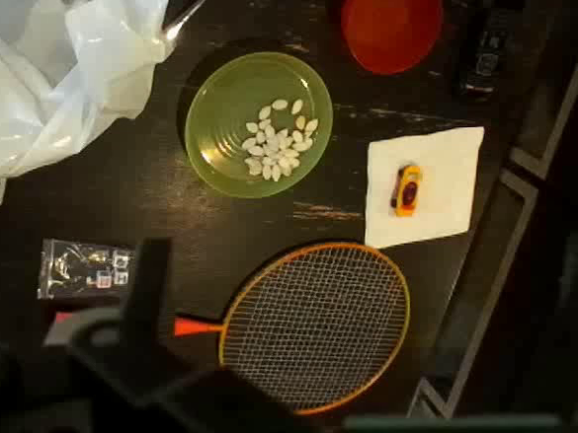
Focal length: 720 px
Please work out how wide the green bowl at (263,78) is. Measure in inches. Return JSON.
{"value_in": 7.4}
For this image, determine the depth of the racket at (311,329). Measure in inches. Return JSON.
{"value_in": 41.2}
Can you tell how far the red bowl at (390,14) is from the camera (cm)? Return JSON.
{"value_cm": 86.0}
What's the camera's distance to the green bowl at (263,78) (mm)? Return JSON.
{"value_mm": 859}
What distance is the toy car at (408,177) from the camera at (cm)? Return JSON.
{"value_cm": 97.7}
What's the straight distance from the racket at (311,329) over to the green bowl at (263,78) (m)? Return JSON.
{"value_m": 0.395}
